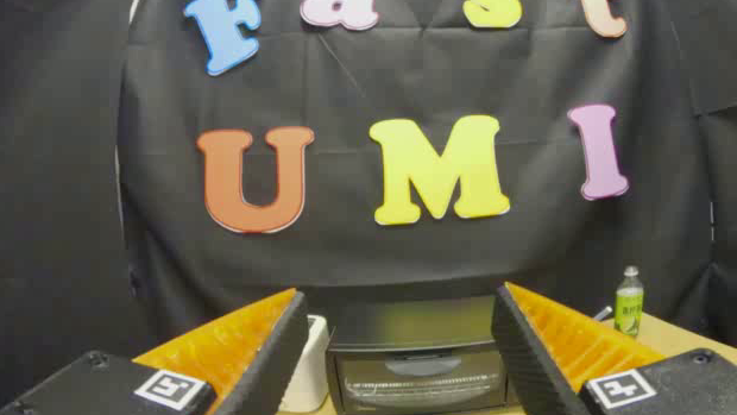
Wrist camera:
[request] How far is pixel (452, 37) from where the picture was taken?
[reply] From the lens, pixel (452, 37) is about 0.95 m away.
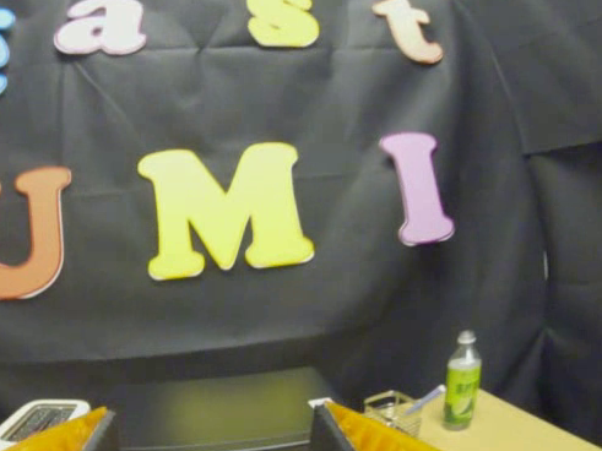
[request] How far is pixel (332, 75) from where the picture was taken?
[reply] From the lens, pixel (332, 75) is about 0.94 m away.
